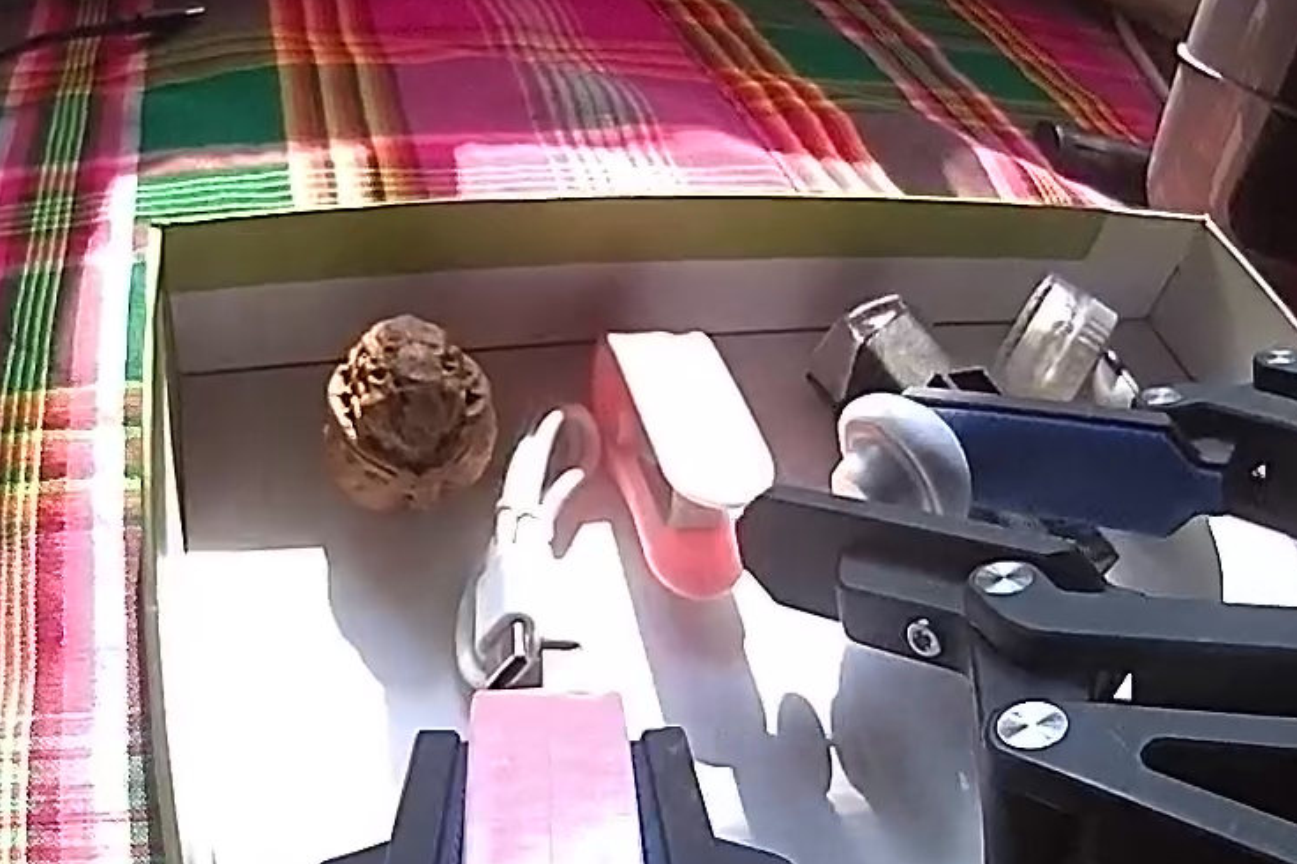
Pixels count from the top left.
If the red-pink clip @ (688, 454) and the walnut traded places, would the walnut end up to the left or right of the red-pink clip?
right
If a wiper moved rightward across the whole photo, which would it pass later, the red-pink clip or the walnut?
the red-pink clip
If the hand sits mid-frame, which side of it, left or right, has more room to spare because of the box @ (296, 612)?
right
